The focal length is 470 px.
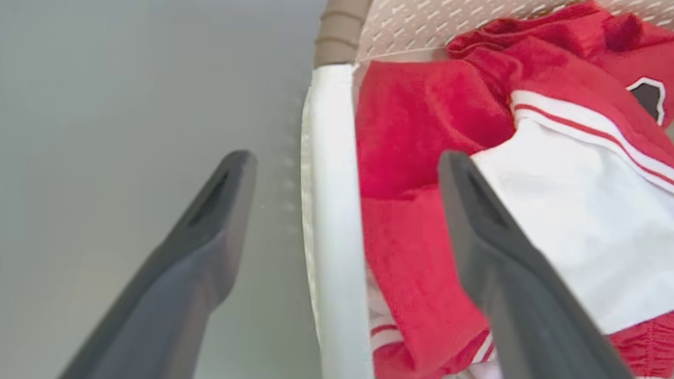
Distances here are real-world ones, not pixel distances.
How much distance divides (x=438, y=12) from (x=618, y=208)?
0.364 ft

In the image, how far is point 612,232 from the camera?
19.8cm

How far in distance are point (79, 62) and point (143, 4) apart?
0.044m

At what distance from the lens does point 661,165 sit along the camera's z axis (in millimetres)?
205

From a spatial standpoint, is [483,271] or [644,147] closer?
[483,271]

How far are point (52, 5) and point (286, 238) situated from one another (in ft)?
0.539

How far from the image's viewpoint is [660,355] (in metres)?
0.213

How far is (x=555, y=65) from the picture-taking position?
20.2cm

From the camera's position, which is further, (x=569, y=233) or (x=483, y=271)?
(x=569, y=233)

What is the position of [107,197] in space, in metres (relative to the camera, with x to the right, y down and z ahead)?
(-0.116, 0.004, 0.234)

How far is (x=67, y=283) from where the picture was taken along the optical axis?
23.0 centimetres

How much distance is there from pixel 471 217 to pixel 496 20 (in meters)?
0.158

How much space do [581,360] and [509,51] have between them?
17.6 centimetres

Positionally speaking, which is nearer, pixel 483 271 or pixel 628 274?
pixel 483 271

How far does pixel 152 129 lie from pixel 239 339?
0.374ft

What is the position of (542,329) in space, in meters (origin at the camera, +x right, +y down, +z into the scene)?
(0.028, 0.019, 0.067)

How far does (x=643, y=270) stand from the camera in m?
0.203

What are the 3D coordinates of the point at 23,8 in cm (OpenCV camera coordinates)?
(-15.2, -8.7, 21.3)

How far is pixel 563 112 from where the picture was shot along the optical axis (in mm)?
192

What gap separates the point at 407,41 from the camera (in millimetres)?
208

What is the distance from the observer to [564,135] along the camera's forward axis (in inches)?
7.52
